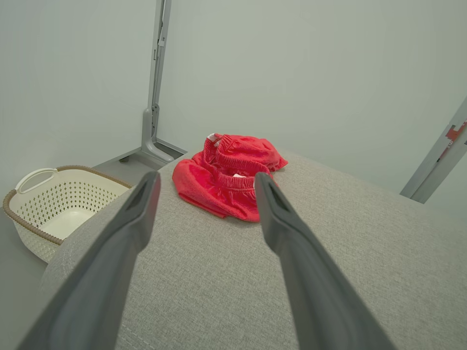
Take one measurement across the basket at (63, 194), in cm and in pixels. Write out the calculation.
Physical span ≈ 23.8 cm
Opposite edges: (19, 235), (92, 168)
Apparent span = sqrt((92 - 19)^2 + (235 - 168)^2) = 99 px
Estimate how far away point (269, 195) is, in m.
0.090
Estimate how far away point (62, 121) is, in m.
0.665
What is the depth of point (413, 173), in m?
0.694
